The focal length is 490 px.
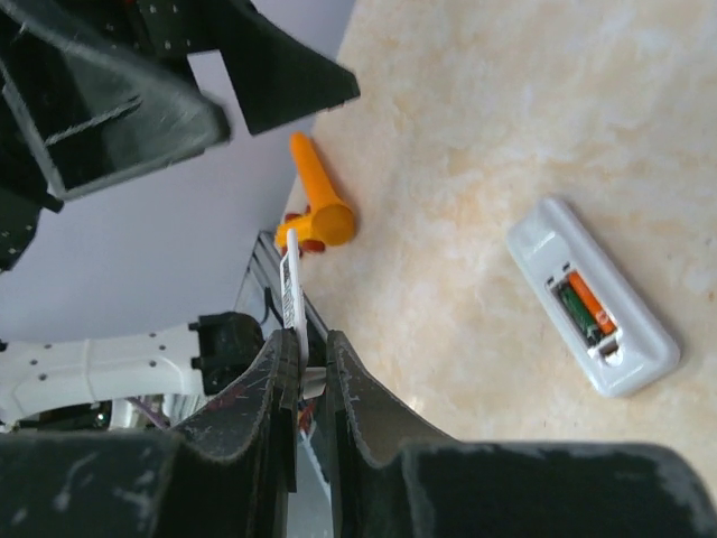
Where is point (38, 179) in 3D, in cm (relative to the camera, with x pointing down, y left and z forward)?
(-5.7, 20.4, 29.3)

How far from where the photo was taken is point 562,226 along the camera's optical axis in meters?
0.319

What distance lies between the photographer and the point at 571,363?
12.60 inches

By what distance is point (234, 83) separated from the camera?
26.3 cm

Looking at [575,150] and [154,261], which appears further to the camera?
[154,261]

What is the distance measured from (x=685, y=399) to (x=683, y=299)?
5.3 centimetres

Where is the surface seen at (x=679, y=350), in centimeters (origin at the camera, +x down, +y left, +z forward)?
(4.4, -17.2, 27.0)

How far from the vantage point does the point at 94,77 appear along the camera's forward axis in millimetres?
171

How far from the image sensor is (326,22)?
0.695 metres

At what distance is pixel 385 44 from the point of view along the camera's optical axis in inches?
22.25

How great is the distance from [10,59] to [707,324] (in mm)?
342

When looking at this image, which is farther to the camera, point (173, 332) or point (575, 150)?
point (173, 332)

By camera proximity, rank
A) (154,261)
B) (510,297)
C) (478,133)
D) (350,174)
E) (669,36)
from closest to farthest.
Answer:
(669,36) < (510,297) < (478,133) < (350,174) < (154,261)

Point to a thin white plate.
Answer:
[292,286]

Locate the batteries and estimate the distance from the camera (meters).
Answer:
[584,308], 0.298 meters

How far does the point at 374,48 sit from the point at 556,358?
1.395 feet

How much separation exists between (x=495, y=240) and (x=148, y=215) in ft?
1.796

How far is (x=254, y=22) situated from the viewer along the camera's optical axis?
0.787ft

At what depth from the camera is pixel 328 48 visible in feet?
2.347
